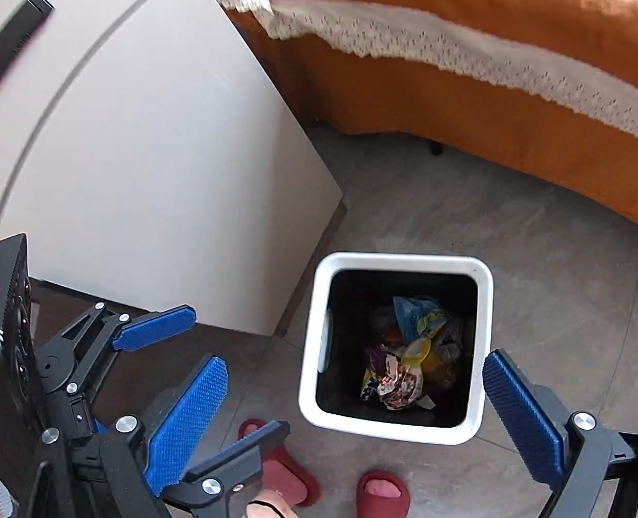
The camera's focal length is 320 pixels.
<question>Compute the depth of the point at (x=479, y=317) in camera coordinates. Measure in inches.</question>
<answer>approx. 12.1 in</answer>
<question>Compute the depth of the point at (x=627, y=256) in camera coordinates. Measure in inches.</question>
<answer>approx. 18.0 in</answer>
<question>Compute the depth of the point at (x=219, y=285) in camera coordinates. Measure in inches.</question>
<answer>approx. 17.4 in</answer>
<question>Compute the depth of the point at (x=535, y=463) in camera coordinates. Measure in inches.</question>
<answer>approx. 2.3 in</answer>
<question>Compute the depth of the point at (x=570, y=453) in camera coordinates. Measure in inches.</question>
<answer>approx. 2.0 in</answer>
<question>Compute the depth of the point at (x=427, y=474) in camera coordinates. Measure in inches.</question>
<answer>approx. 19.9 in</answer>
